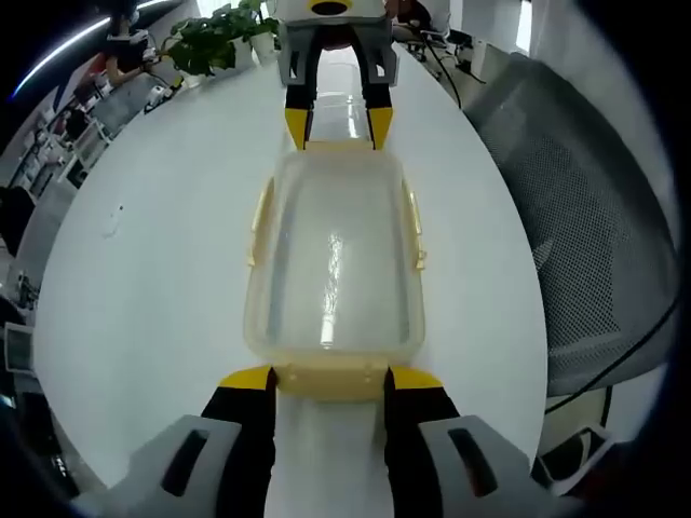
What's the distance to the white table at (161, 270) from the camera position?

7.9 inches.

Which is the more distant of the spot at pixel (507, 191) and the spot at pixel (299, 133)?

The spot at pixel (507, 191).

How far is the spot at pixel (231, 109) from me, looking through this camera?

13.6 inches.

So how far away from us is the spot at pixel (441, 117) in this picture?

11.1 inches.

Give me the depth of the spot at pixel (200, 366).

6.2 inches.

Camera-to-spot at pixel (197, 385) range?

5.9 inches.

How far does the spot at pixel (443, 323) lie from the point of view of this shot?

6.3 inches.

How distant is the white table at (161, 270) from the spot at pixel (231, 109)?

13.6 inches.

